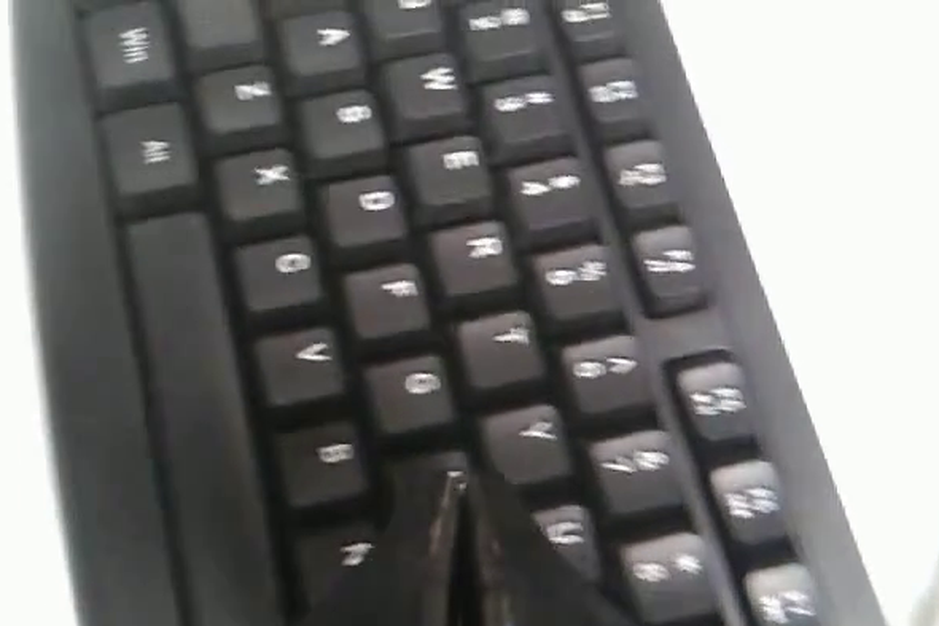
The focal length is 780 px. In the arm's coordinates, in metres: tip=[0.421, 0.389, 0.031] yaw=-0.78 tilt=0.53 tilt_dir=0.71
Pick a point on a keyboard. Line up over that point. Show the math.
Keyboard: at (349, 239)
Going straight down, the gripper lands at: (451, 558)
Error right in the picture ≈ -0.022 m
Error up in the picture ≈ 0.060 m
Picture right, in the arm's axes = (cos(yaw), sin(yaw)) = (cos(-0.78), sin(-0.78)) = (0.711, -0.703)
Picture up, in the arm's axes = (-sin(yaw), cos(yaw)) = (0.703, 0.711)
Move = error right × picture right + error up × picture up = -0.022 × (0.711, -0.703) + 0.060 × (0.703, 0.711) = (0.027, 0.058) m
New position = tip + move = (0.421, 0.389) + (0.027, 0.058) = (0.448, 0.447) m
Distance to move = √(0.027² + 0.058²) = 0.064 m
Already lined up (within 0.02 m)? 0.064 ≥ 0.02, so no
